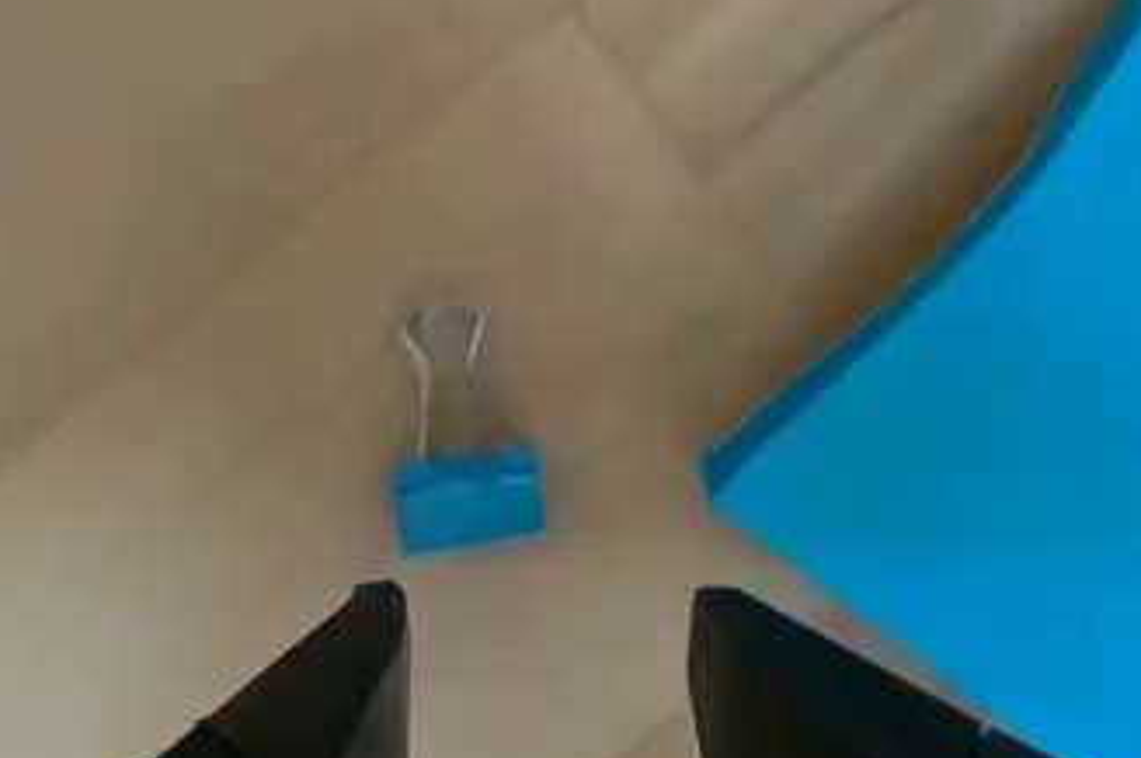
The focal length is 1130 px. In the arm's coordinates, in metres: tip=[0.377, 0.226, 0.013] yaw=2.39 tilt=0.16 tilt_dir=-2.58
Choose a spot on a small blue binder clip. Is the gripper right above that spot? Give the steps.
Small blue binder clip: pixel (471, 481)
Where the gripper would land: (529, 579)
Offset right in the picture ≈ -0.007 m
Offset up in the picture ≈ 0.012 m
Picture right, in the arm's axes = (cos(yaw), sin(yaw)) = (cos(2.39), sin(2.39)) = (-0.731, 0.683)
Picture up, in the arm's axes = (-sin(yaw), cos(yaw)) = (-0.683, -0.731)
Move = offset right × picture right + offset up × picture up = -0.007 × (-0.731, 0.683) + 0.012 × (-0.683, -0.731) = (-0.003, -0.014) m
Goal = tip + move = (0.377, 0.226) + (-0.003, -0.014) = (0.374, 0.212) m
Distance to move = √((-0.003)² + (-0.014)²) = 0.014 m
Lined up (within 0.02 m)? 0.014 < 0.02, so yes
